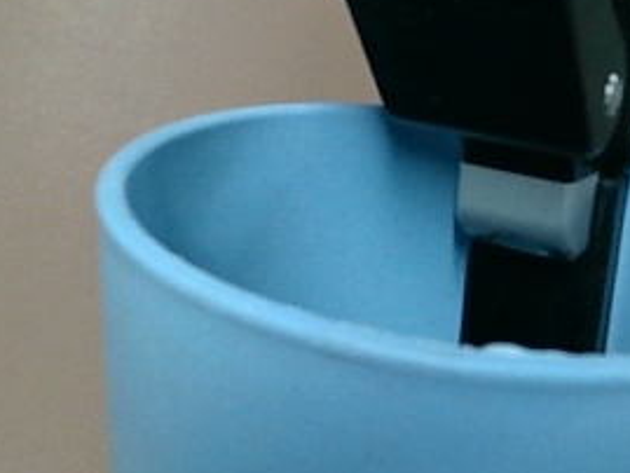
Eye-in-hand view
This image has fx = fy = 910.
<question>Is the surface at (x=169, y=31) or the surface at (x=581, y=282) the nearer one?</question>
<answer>The surface at (x=581, y=282)</answer>
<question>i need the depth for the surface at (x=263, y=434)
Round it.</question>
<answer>Approximately 9 cm</answer>
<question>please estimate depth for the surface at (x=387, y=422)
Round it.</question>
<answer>Approximately 8 cm</answer>
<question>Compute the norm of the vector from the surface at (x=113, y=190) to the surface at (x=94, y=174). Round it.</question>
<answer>Approximately 49 cm</answer>
